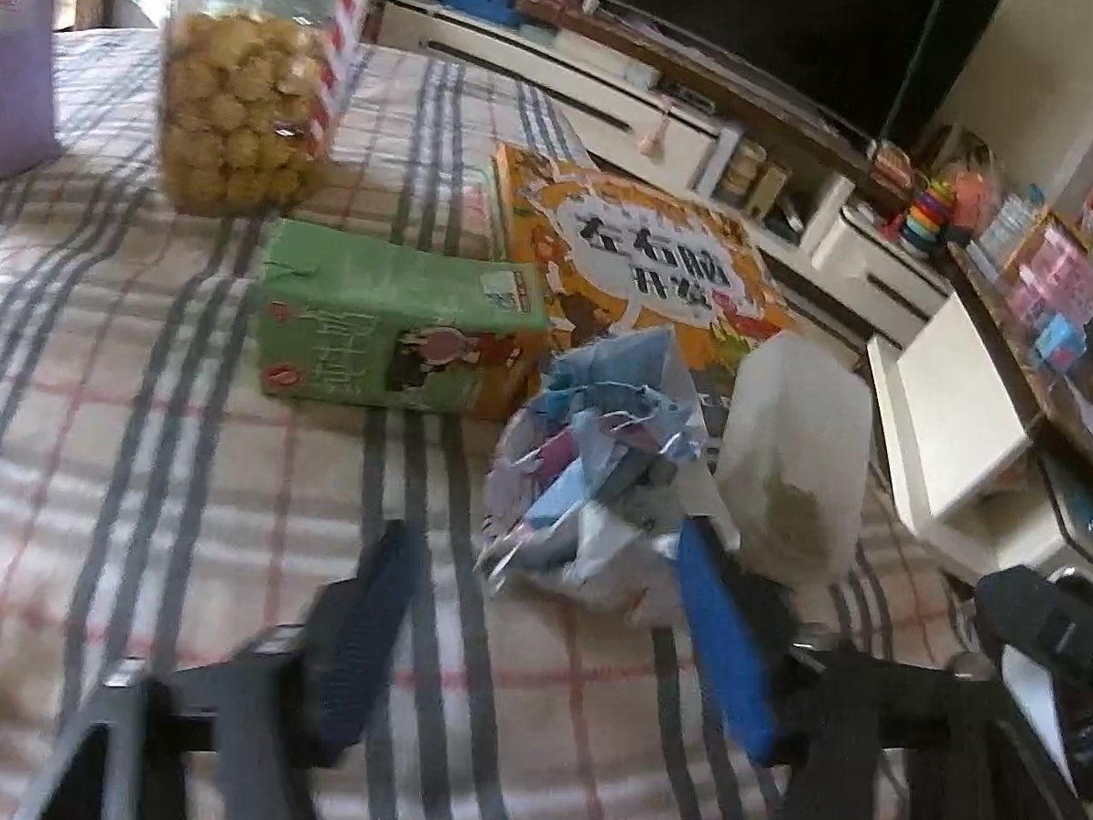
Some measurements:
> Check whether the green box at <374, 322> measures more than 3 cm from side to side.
yes
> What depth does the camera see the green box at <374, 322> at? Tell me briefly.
Depth: 14.4 cm.
